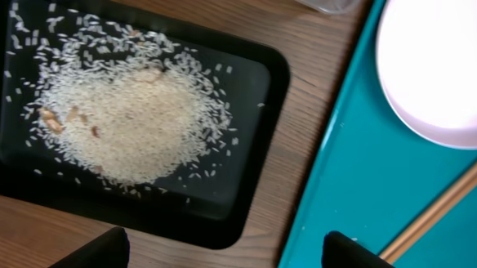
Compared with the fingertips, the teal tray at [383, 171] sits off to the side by 6.2 in right.
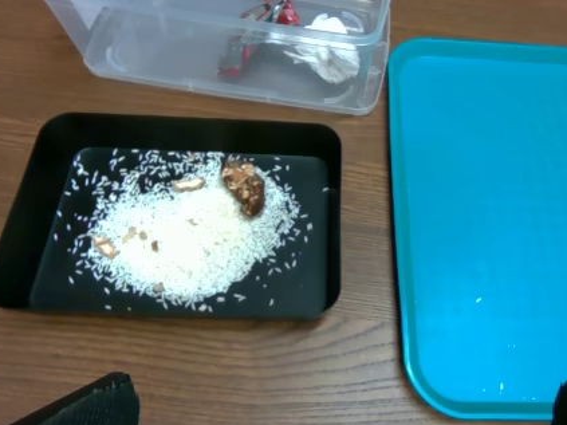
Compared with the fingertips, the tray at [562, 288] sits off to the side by 7.8 in right.
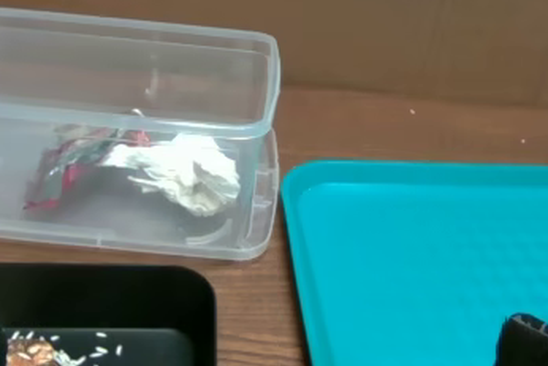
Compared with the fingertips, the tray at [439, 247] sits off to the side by 5.3 in right.
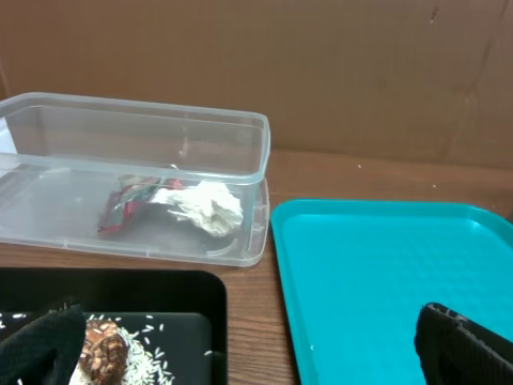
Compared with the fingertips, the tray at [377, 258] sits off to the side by 5.3 in right.
